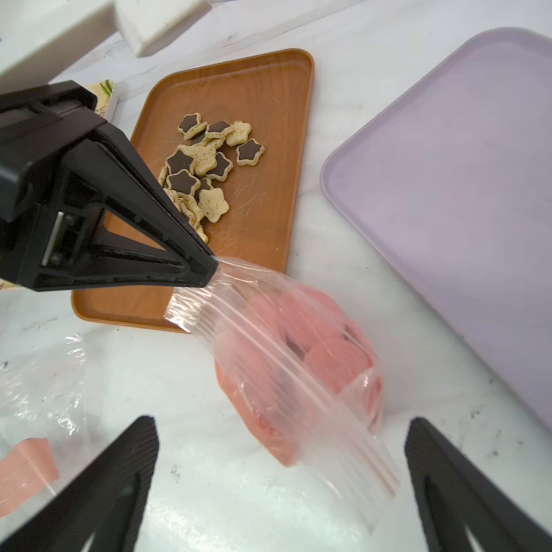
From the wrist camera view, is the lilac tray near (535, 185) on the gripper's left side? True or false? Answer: False
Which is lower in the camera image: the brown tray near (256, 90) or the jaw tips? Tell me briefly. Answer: The jaw tips are lower in the camera image.
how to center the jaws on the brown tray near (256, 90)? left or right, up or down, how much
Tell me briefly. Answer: It needs 32 millimeters to the left and 96 millimeters up.
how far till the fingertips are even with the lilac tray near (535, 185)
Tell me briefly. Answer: 165 millimeters in the pointing direction.
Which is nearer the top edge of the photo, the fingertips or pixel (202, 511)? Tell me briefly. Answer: The fingertips are closer to the top edge than pixel (202, 511).
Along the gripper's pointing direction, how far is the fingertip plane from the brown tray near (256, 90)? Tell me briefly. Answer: Roughly 343 millimeters ahead of the tips.
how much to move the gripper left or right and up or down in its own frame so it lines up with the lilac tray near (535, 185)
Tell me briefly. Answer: You'd move 185 millimeters to the right and 35 millimeters up.
